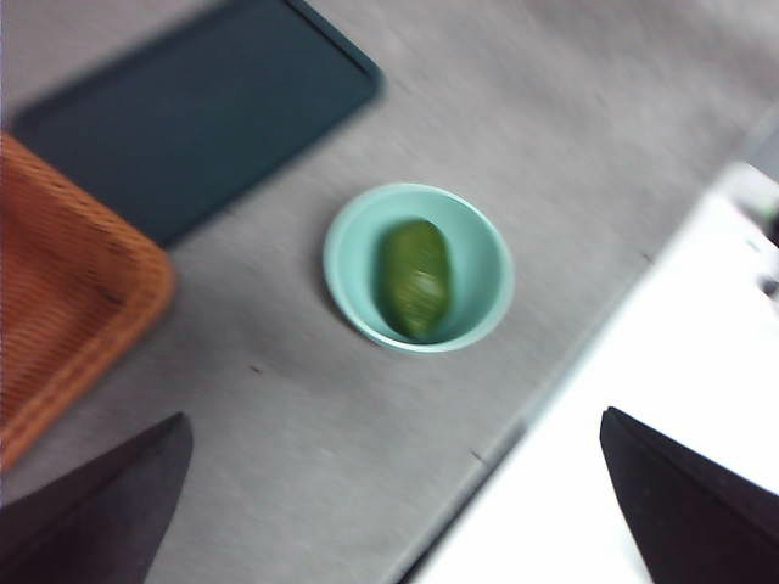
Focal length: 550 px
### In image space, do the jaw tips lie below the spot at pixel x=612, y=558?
No.

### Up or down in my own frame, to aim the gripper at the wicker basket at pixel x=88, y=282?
For pointing at the wicker basket at pixel x=88, y=282, the required vertical shift in the gripper's frame is down.

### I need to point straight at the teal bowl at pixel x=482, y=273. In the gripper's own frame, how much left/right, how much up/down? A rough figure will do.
The in-plane displacement from the gripper axis to the teal bowl at pixel x=482, y=273 amounts to 2 in right and 2 in down.

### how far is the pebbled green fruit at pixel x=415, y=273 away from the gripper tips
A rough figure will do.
The fingertips are 10 in from the pebbled green fruit at pixel x=415, y=273.

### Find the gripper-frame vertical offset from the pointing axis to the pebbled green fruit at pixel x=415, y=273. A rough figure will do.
For the arm to point straight at the pebbled green fruit at pixel x=415, y=273, its up/down shift in gripper coordinates is 2 in down.

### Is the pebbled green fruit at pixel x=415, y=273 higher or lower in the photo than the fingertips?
The pebbled green fruit at pixel x=415, y=273 is higher in the photo.

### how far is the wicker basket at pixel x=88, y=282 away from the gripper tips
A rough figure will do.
The fingertips are 13 in from the wicker basket at pixel x=88, y=282.

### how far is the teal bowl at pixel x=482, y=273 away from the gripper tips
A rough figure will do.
The fingertips are 11 in from the teal bowl at pixel x=482, y=273.

